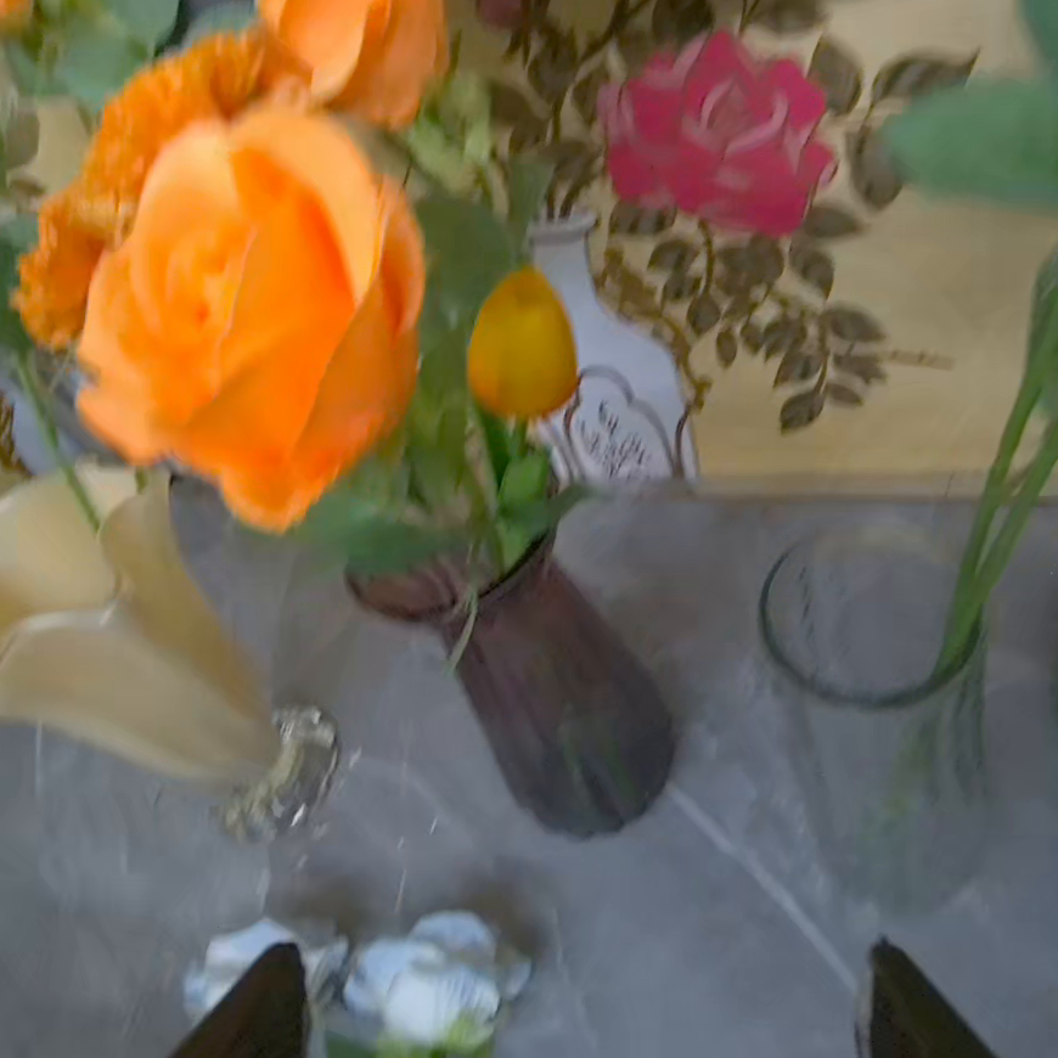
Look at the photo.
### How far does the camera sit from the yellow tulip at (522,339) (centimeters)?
24.2 centimeters

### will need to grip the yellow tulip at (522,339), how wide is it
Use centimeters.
3.2 centimeters

